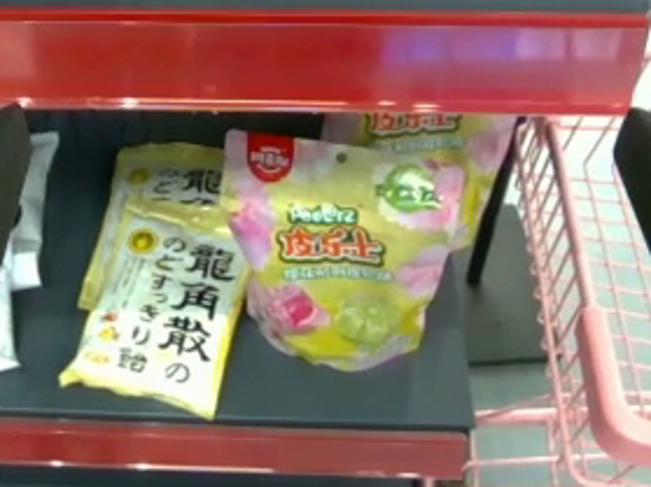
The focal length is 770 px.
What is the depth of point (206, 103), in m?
0.31
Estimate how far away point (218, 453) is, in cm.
61.0
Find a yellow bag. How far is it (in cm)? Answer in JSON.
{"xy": [162, 320], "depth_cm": 63.9}
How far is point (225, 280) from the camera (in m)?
0.66
